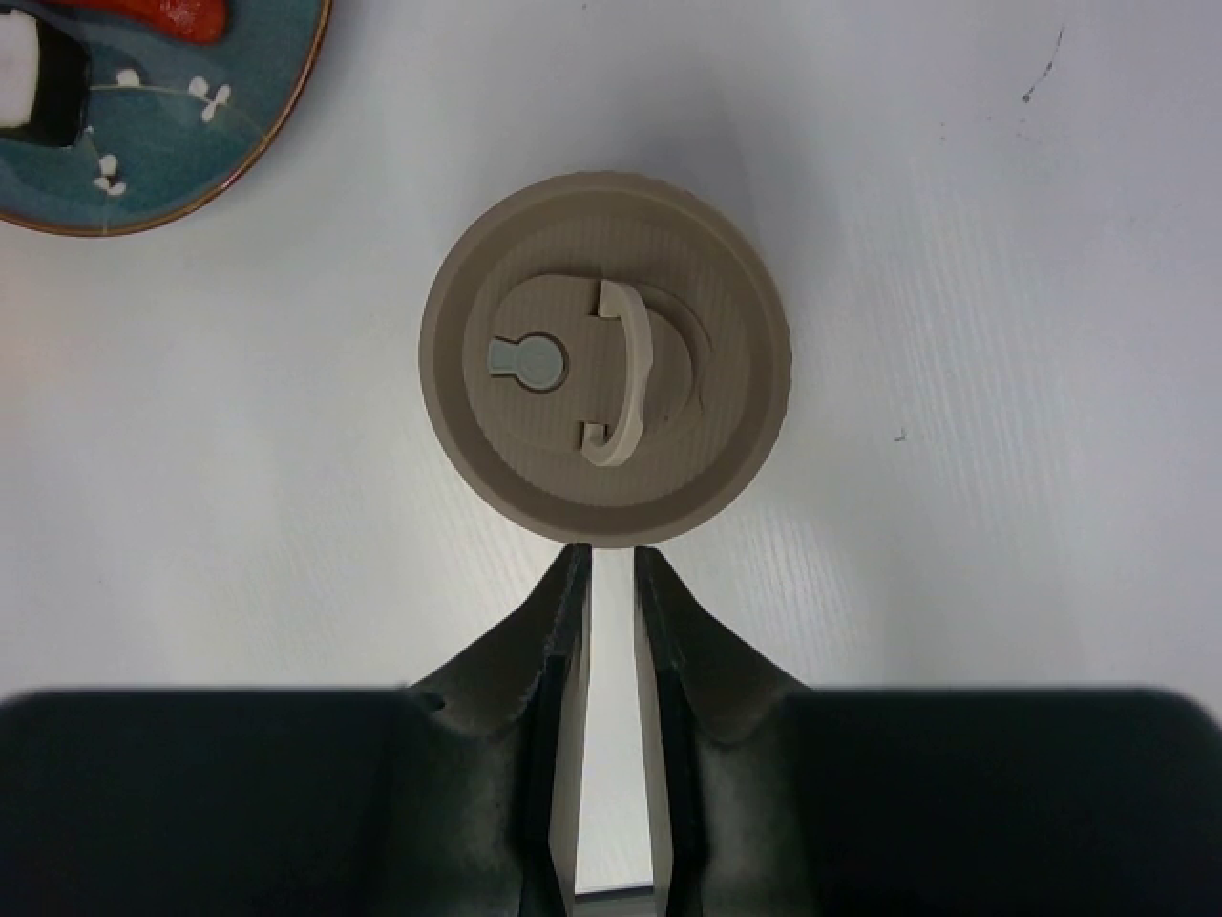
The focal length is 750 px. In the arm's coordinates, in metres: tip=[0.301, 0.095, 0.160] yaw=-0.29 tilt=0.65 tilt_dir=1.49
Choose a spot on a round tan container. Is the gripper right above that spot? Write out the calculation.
Round tan container: at (602, 365)
Where the gripper would land: (658, 459)
Error right in the image ≈ -0.016 m
Error up in the image ≈ 0.030 m
Image right, in the arm's axes = (cos(yaw), sin(yaw)) = (cos(-0.29), sin(-0.29)) = (0.958, -0.286)
Image up, in the arm's axes = (-sin(yaw), cos(yaw)) = (0.286, 0.958)
Move = error right · image right + error up · image up = -0.016 · (0.958, -0.286) + 0.030 · (0.286, 0.958) = (-0.007, 0.033) m
Goal = tip + move = (0.301, 0.095) + (-0.007, 0.033) = (0.294, 0.128) m
Distance to move = √((-0.007)² + 0.033²) = 0.034 m
Lined up (within 0.02 m)? 0.034 ≥ 0.02, so no
